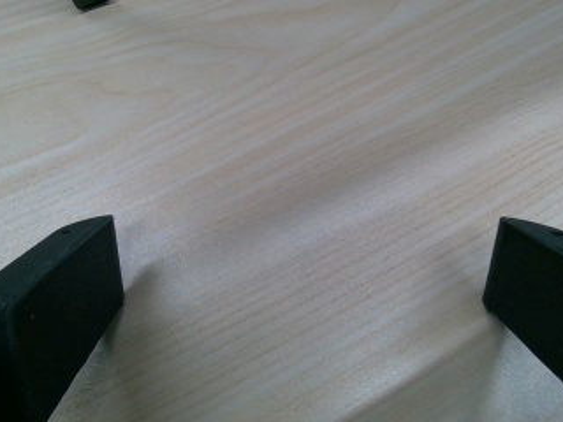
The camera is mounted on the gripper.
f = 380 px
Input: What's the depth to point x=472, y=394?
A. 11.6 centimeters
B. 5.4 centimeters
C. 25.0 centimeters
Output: A
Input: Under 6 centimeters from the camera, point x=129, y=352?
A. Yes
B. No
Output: B
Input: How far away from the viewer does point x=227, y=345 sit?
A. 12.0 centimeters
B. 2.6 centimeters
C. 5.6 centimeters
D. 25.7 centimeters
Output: A
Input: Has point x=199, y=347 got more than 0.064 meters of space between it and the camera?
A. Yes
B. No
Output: A
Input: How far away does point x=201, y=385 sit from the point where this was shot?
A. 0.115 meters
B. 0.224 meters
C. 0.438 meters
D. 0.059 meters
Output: A
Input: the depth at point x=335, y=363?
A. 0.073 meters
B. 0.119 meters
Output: B
